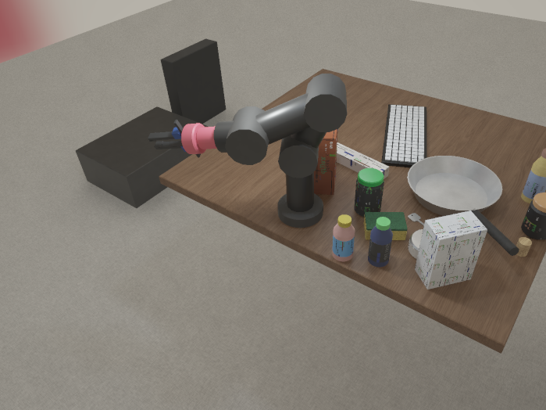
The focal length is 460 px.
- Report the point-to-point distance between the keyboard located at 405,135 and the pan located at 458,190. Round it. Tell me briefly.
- Around 0.28 m, point to point.
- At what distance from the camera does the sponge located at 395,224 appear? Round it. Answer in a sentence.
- I'd estimate 1.10 m.
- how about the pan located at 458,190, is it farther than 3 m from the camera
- Nope
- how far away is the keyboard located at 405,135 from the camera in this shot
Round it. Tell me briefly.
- Roughly 1.45 m from the viewpoint.
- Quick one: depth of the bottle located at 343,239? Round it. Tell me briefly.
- Close to 1.03 m.
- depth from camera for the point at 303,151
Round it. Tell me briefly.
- Around 1.03 m.
